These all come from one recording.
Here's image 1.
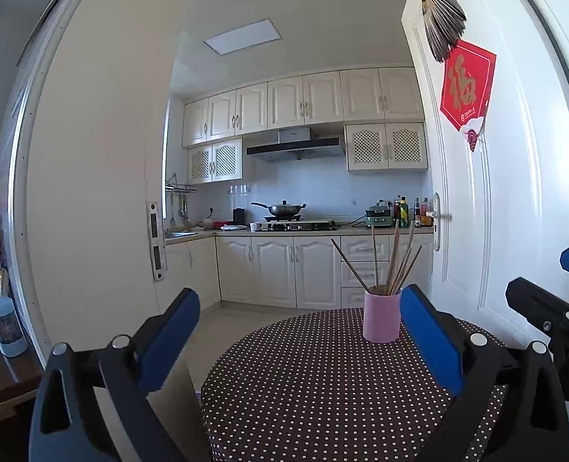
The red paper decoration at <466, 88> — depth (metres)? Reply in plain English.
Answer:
From the viewpoint of this photo, the red paper decoration at <466, 88> is 0.5 meters away.
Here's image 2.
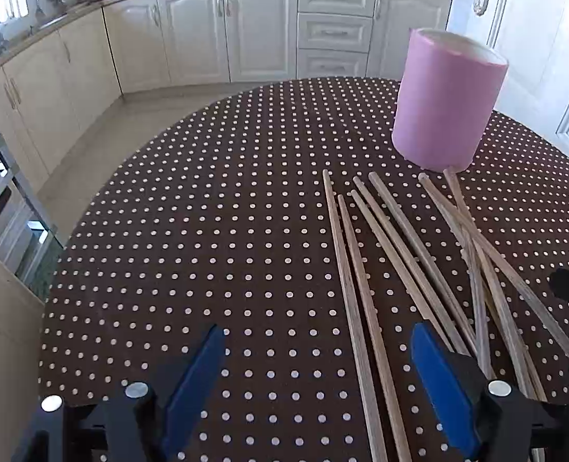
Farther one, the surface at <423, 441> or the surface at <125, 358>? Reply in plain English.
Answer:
Between the surface at <423, 441> and the surface at <125, 358>, the greater distance from the camera belongs to the surface at <125, 358>.
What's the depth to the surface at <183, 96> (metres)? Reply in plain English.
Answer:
The surface at <183, 96> is at a depth of 1.8 meters.
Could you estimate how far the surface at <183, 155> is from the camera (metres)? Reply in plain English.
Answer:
The surface at <183, 155> lies at roughly 0.3 meters from the camera.
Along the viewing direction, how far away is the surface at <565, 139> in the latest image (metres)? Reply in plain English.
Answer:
The distance from the camera to the surface at <565, 139> in the latest image is 0.4 meters.
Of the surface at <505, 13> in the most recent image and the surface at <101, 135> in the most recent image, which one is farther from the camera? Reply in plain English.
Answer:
For the surface at <101, 135> in the most recent image versus the surface at <505, 13> in the most recent image, the deeper object is the surface at <101, 135> in the most recent image.
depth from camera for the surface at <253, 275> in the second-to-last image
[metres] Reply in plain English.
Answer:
Along the camera's viewing axis, the surface at <253, 275> in the second-to-last image is 2.2 meters out.
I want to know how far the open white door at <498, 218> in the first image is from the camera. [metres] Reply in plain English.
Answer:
The depth at the open white door at <498, 218> in the first image is 0.5 meters.
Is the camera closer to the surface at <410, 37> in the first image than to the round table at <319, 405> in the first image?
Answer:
nope
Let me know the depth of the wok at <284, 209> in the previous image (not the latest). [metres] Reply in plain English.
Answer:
The wok at <284, 209> in the previous image (not the latest) appears at a camera distance of 2.3 meters.
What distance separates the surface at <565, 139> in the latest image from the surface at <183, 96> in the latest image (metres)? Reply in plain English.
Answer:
The straight-line distance between the surface at <565, 139> in the latest image and the surface at <183, 96> in the latest image is 1.9 meters.
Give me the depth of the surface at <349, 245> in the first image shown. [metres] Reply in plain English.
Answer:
The distance between the lens and the surface at <349, 245> in the first image shown is 1.9 meters.
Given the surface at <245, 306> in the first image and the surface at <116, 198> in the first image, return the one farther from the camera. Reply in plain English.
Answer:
Checking the surface at <245, 306> in the first image against the surface at <116, 198> in the first image, the farther from the camera turns out to be the surface at <245, 306> in the first image.
